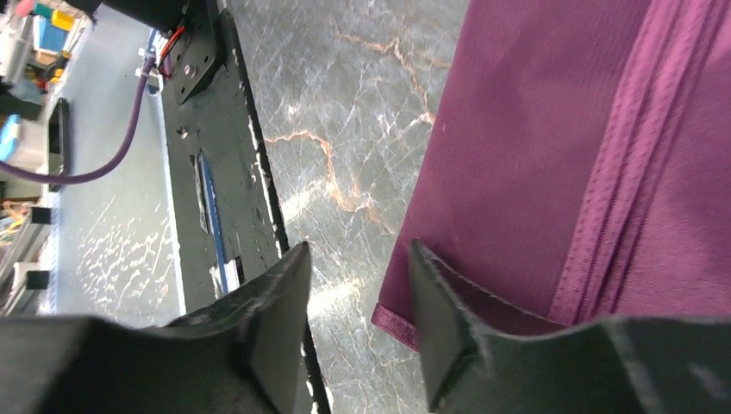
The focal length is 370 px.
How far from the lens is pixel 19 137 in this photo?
205.2cm

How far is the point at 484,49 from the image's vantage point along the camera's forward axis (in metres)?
0.15

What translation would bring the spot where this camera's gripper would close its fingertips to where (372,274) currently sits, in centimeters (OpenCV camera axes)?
(0.6, 1.6, 3.3)

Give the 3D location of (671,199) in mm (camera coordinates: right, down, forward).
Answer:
(91, -3, 109)

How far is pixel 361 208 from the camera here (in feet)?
0.63

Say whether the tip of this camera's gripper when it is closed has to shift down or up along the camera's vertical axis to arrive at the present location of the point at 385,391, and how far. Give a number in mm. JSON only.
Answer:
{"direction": "down", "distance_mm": 67}

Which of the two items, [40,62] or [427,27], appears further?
[40,62]

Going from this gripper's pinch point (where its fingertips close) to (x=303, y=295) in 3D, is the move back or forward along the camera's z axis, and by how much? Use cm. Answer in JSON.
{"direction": "back", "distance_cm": 2.0}

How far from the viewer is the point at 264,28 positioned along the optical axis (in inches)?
10.75

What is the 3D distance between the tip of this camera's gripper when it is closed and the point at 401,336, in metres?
0.04

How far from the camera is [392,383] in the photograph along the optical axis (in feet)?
0.55

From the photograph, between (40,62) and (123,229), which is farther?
(40,62)

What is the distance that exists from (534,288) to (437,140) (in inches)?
2.76

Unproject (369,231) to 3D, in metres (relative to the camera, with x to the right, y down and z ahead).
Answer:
(0.003, 0.012, 0.187)

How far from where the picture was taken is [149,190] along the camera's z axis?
1.176ft

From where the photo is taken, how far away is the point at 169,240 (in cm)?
31.6

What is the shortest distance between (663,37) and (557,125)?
0.122ft

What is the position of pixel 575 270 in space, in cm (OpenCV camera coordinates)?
(7.0, 2.1, 12.3)

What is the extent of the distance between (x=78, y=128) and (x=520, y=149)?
648mm

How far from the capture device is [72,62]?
2.085 feet

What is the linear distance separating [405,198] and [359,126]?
0.05 meters

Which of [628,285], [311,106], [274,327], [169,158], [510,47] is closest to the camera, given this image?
[274,327]

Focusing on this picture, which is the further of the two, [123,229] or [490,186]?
[123,229]

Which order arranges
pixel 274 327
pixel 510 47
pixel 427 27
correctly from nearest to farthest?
pixel 274 327 → pixel 510 47 → pixel 427 27

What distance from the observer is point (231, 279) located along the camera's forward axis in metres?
0.26

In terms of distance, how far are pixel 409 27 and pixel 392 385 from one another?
0.17m

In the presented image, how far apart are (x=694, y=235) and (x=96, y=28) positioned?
74.2 centimetres
